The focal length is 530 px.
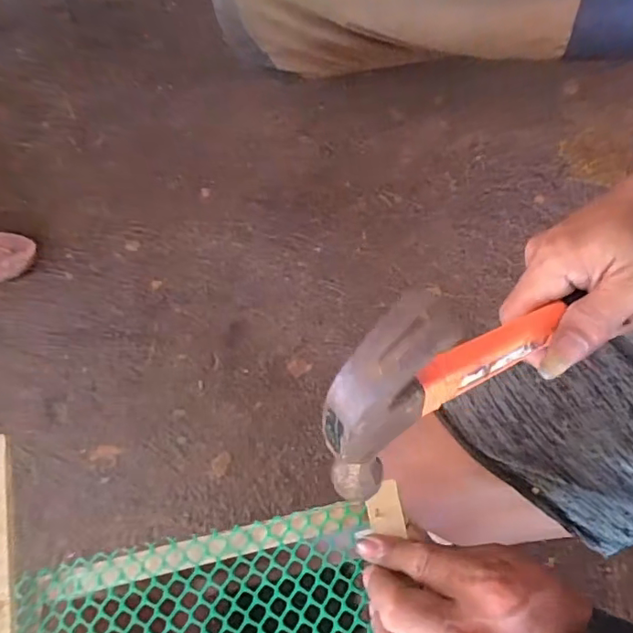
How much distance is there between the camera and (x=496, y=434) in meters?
0.399

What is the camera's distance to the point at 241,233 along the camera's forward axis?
93.2cm

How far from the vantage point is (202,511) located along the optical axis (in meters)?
0.717

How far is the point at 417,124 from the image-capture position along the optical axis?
97.8cm

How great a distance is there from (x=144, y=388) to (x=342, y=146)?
53.9 cm

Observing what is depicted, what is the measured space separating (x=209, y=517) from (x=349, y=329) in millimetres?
330

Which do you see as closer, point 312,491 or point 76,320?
point 312,491

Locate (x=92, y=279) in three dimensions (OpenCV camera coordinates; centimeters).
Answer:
(-35.9, -5.7, 93.0)

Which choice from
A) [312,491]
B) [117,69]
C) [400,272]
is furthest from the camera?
[117,69]

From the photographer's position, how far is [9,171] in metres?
1.071

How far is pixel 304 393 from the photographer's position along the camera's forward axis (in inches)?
30.56

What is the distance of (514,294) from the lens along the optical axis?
0.993ft

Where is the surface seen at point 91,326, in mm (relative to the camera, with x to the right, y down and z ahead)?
(-345, 18, 884)

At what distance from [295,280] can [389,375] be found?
0.651m

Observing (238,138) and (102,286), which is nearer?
(102,286)

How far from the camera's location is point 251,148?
1.024 m

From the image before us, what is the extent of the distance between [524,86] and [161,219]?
27.11 inches

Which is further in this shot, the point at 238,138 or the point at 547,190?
the point at 238,138

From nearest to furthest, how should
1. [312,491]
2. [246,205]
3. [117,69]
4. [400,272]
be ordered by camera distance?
[312,491] → [400,272] → [246,205] → [117,69]

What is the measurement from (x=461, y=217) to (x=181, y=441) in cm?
56.4

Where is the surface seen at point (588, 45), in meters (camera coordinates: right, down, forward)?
(0.386, -0.382, 0.744)

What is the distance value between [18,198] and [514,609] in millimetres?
1065

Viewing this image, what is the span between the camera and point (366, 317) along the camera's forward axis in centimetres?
81.8
